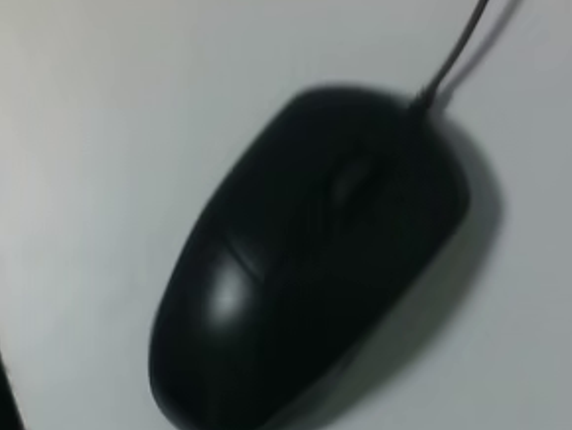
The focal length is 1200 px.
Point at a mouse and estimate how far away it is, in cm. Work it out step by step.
Location: (304, 261)
Edges: (303, 93), (461, 224)
Size in the image = sqrt((461 - 303)**2 + (224 - 93)**2) = 205 px
True size ~ 5.6 cm
Distance = focal length * true size / size in the image = 1200 * 5.6 / 205 = 32.8 cm
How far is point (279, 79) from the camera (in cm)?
35.2
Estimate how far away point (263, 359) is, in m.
0.32
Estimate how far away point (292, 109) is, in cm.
32.9
